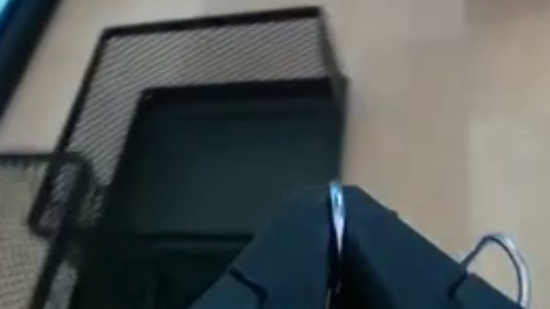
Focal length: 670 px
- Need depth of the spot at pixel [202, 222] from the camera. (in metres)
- From the lens, the spot at pixel [202, 222] is about 0.288 m away.
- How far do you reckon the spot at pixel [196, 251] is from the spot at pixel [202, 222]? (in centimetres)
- Taking depth into account, the spot at pixel [196, 251] and the spot at pixel [202, 222] are 4.6 cm apart.
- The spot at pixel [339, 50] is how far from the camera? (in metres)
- From where the picture was taken, the spot at pixel [339, 50] is about 0.328 m away.
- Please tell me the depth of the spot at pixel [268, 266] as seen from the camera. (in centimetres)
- From where the picture was taken, the spot at pixel [268, 266] is about 7.6 cm away.
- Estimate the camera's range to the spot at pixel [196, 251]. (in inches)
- The camera sees the spot at pixel [196, 251] at a depth of 9.5 in.
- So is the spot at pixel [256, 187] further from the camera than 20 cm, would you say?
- Yep.
